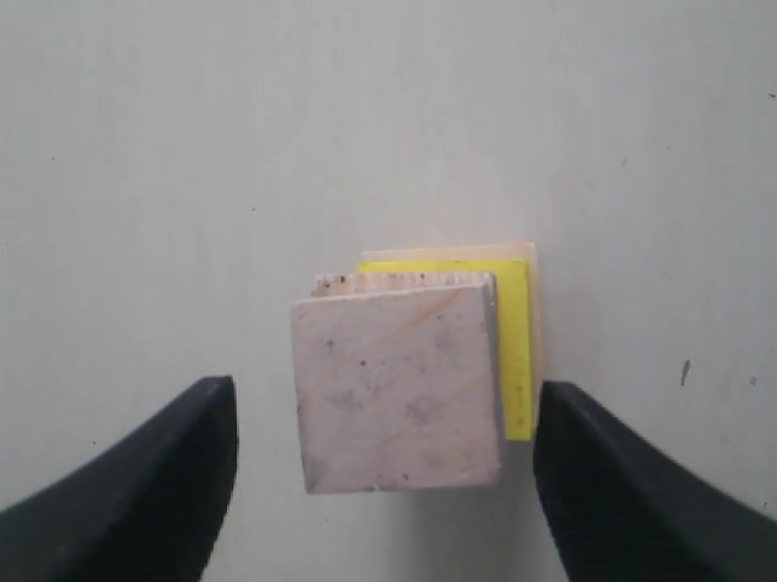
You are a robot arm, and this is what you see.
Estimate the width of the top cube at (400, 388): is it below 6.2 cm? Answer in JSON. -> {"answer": true}
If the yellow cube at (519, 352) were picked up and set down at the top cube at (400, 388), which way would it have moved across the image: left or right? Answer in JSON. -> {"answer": "left"}
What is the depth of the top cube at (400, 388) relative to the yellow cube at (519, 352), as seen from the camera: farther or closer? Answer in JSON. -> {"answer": "closer"}
